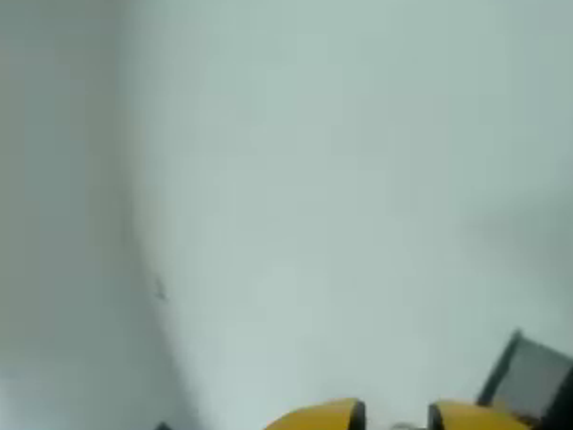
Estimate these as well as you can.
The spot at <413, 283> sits 70 cm from the camera.
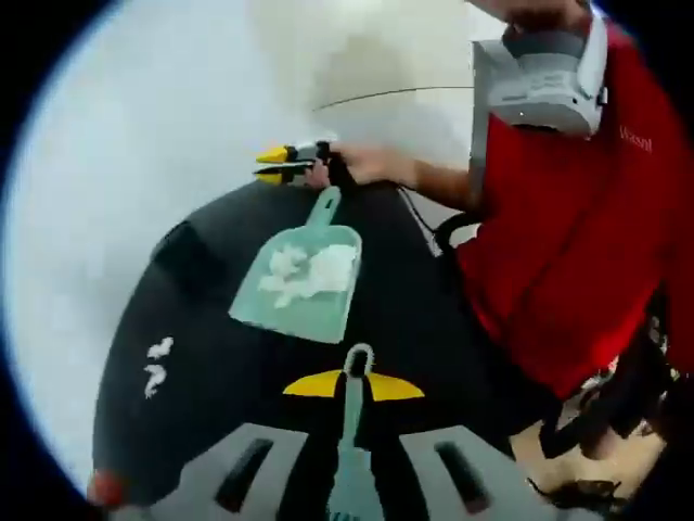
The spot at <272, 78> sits 44 cm from the camera.
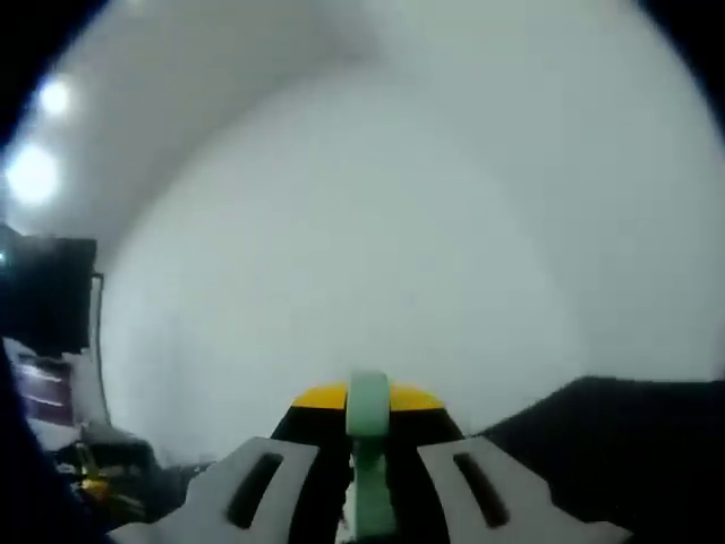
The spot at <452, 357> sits 47 cm from the camera.
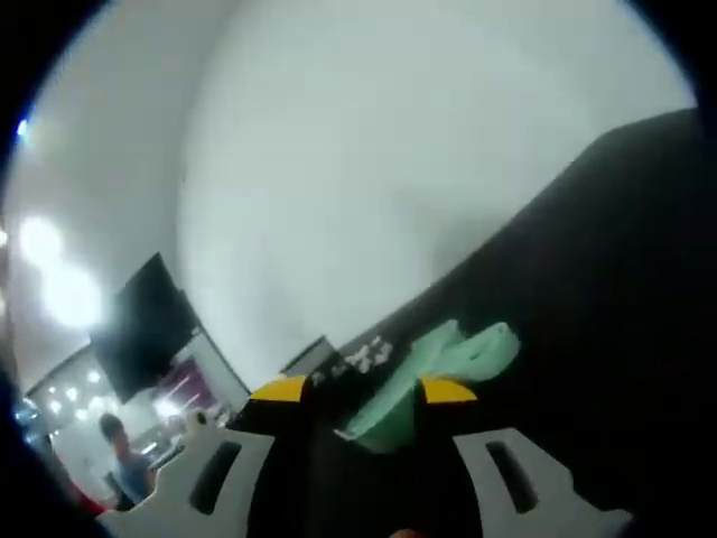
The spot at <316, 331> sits 96 cm from the camera.
